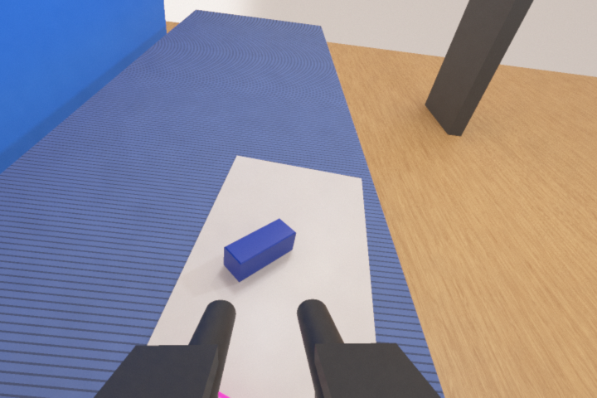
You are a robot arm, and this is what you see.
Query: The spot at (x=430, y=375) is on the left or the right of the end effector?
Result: Right
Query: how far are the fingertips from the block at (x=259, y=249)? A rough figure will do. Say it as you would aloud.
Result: Twenty-two centimetres
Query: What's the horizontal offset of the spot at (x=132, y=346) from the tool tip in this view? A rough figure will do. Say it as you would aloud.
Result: Twelve centimetres left
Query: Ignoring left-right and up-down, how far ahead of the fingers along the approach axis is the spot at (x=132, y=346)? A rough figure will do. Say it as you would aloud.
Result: Sixteen centimetres
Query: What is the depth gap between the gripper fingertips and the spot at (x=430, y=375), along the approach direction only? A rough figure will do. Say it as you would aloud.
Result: Sixteen centimetres
